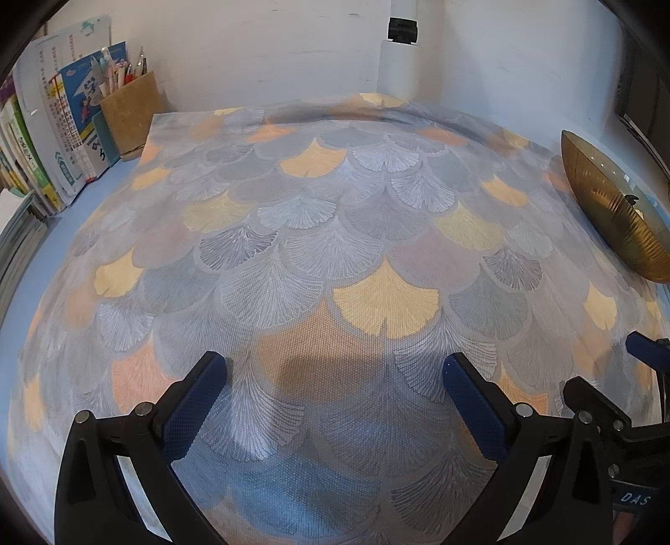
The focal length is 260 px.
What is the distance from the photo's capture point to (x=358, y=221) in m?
0.165

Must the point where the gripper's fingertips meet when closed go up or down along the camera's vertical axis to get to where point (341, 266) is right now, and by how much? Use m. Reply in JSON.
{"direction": "up", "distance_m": 0.042}

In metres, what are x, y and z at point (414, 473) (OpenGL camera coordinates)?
(0.034, -0.080, -0.081)

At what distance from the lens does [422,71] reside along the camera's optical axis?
0.247 meters

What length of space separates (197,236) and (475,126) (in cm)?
31.1

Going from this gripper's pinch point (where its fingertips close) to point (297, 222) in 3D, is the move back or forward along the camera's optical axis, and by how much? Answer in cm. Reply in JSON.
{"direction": "forward", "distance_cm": 3.3}

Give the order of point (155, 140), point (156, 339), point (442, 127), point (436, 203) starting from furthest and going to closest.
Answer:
point (155, 140) > point (442, 127) > point (436, 203) > point (156, 339)

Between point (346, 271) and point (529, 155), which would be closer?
point (346, 271)

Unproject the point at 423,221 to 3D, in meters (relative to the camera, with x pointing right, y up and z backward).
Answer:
(0.063, 0.041, -0.167)

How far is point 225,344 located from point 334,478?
7.9 centimetres

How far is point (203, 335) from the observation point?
0.385 feet

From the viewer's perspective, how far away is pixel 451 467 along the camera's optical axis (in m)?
0.080

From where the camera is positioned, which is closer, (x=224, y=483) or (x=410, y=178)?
(x=224, y=483)

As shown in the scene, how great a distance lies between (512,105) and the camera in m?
0.249

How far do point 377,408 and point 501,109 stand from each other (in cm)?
42.6

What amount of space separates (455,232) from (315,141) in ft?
0.486

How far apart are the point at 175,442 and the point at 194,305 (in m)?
0.083

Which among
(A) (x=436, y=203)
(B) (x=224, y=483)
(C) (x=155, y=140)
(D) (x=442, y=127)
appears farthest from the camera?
(C) (x=155, y=140)

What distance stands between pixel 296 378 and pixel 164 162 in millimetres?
290

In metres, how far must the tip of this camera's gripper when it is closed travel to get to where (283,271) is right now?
0.049

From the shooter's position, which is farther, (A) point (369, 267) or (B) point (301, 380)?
(A) point (369, 267)

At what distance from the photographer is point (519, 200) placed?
0.629ft

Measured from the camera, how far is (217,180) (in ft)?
0.654

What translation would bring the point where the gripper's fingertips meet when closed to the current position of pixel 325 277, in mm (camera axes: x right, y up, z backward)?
(-3, 36, -8)

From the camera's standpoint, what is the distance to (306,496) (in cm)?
7.6

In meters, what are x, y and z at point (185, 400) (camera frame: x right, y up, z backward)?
(-0.050, -0.041, -0.071)

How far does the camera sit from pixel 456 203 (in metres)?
0.180
